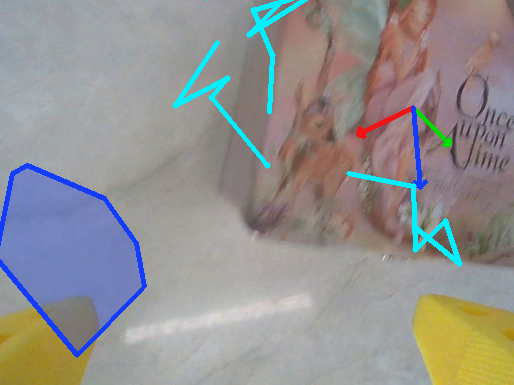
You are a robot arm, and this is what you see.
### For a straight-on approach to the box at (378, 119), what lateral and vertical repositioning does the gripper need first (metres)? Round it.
right 0.07m; up 0.03m

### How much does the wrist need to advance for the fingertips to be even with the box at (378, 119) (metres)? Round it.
~0.11m

